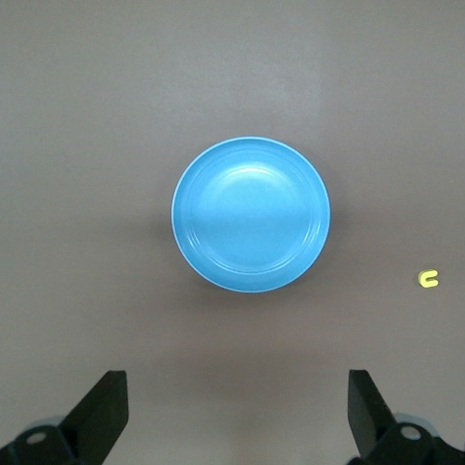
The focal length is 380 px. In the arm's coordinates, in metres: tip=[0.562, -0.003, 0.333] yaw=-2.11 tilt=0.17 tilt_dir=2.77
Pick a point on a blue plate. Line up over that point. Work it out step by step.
Blue plate: pixel (252, 210)
Going straight down, the gripper lands at: (246, 219)
Offset right in the picture ~ 0.008 m
Offset up in the picture ~ 0.012 m
Picture right, in the arm's axes = (cos(yaw), sin(yaw)) = (cos(-2.11), sin(-2.11)) = (-0.513, -0.858)
Picture up, in the arm's axes = (-sin(yaw), cos(yaw)) = (0.858, -0.513)
Move = offset right * picture right + offset up * picture up = 0.008 * (-0.513, -0.858) + 0.012 * (0.858, -0.513) = (0.006, -0.013) m
Target = tip + move = (0.562, -0.003) + (0.006, -0.013) = (0.568, -0.016) m
Distance to move = sqrt(0.006**2 + (-0.013)**2) = 0.014 m
Already lined up (within 0.02 m)? 0.014 < 0.02, so yes
